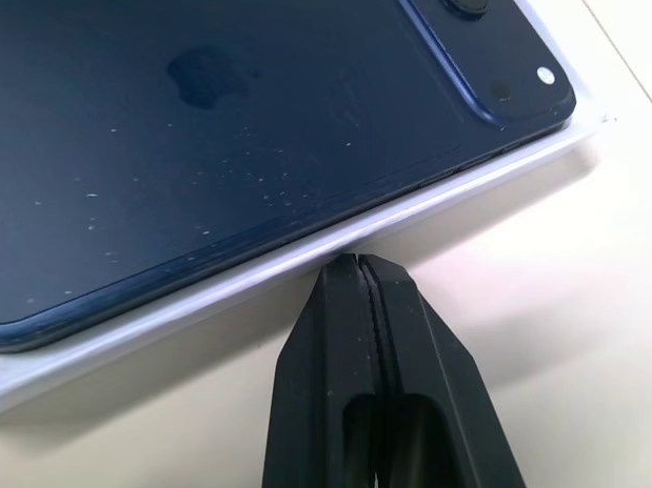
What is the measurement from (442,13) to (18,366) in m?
0.131

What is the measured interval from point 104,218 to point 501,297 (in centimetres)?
10.4

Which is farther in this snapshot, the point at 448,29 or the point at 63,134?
the point at 448,29

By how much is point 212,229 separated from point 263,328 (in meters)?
0.028

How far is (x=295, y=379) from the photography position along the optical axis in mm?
61

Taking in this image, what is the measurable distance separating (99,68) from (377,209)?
0.213ft

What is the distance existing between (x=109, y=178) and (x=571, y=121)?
126mm

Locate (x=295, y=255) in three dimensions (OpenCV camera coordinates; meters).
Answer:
(-0.006, 0.002, 0.083)

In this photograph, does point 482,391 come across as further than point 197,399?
No

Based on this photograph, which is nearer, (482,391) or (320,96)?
(482,391)

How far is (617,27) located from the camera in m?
0.186

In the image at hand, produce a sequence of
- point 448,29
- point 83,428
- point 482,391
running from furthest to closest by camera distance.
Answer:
point 448,29
point 83,428
point 482,391

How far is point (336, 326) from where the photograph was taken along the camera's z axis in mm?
66

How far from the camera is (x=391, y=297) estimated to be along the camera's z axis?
0.236ft

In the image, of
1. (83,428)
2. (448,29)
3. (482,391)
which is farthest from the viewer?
(448,29)

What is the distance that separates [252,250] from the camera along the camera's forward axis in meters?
0.078

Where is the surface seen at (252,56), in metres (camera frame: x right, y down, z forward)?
(-0.017, -0.043, 0.093)

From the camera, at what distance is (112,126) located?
79 mm

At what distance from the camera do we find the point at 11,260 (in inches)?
2.68

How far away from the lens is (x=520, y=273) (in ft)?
0.410

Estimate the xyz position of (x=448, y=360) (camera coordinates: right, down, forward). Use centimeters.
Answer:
(1.9, 1.8, 6.4)

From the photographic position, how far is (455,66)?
0.111 meters
